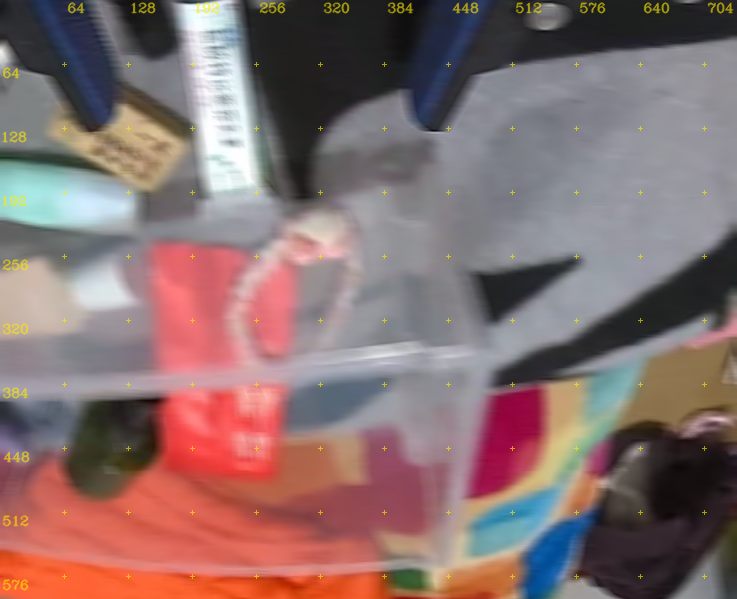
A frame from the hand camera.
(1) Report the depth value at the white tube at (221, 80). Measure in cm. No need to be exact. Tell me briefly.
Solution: About 13 cm.
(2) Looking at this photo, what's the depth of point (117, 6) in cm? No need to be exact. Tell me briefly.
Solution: About 12 cm from the camera.
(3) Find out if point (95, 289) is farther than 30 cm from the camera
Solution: No
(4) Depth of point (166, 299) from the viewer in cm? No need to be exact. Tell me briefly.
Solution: Roughly 14 cm from the viewpoint.
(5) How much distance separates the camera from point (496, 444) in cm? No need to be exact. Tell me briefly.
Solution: Depth: 41 cm.
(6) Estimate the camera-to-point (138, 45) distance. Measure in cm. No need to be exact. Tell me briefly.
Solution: I'd estimate 13 cm.
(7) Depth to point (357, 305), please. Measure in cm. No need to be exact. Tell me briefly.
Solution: Roughly 13 cm from the viewpoint.
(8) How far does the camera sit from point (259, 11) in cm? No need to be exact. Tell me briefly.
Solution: 13 cm from the camera.
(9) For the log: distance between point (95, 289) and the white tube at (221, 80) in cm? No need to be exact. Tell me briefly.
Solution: 7 cm
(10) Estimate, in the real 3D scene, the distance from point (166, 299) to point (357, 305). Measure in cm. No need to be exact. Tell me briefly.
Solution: roughly 5 cm
